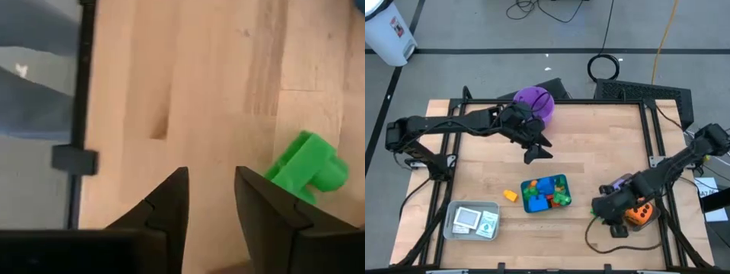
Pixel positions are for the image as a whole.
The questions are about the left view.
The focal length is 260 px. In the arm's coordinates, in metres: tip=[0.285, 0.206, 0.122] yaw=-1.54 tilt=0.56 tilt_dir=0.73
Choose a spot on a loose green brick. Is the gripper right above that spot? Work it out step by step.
Loose green brick: at (308, 173)
Going straight down, the gripper lands at: (250, 162)
Offset right in the picture ≈ 0.043 m
Offset up in the picture ≈ -0.005 m
Picture right, in the arm's axes = (cos(yaw), sin(yaw)) = (cos(-1.54), sin(-1.54)) = (0.031, -1.000)
Picture up, in the arm's axes = (-sin(yaw), cos(yaw)) = (1.000, 0.031)
Move = offset right · picture right + offset up · picture up = 0.043 · (0.031, -1.000) + (-0.005) · (1.000, 0.031) = (-0.004, -0.043) m
Target = tip + move = (0.285, 0.206) + (-0.004, -0.043) = (0.281, 0.163) m
Length of the move = √((-0.004)² + (-0.043)²) = 0.043 m
Lined up (within 0.02 m)? 0.043 ≥ 0.02, so no
